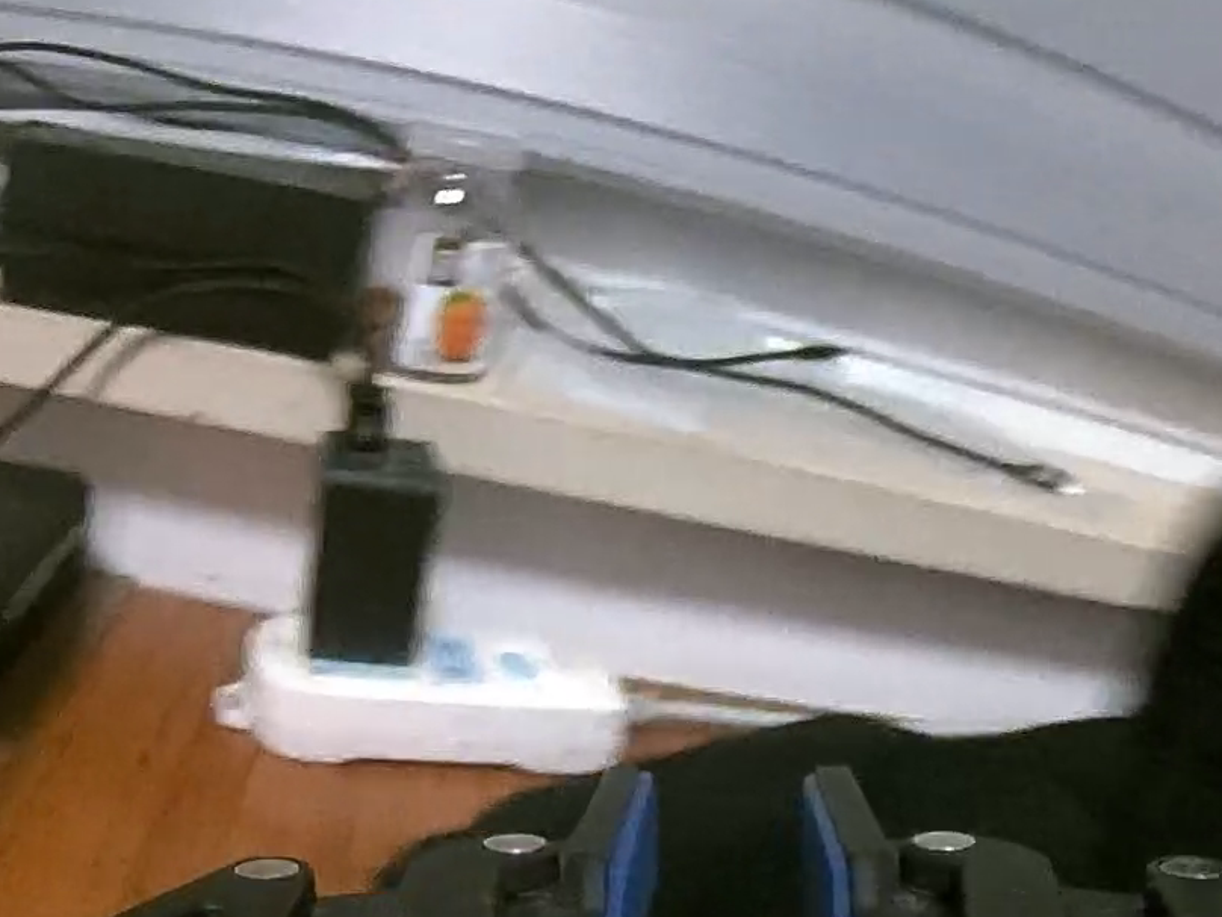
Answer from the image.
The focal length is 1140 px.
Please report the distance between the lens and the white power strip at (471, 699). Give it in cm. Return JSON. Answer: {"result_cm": 36.2}
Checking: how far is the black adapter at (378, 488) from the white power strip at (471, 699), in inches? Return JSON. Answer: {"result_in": 3.0}
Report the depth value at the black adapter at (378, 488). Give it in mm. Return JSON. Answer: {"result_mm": 333}
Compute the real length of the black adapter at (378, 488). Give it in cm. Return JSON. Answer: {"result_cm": 8.3}
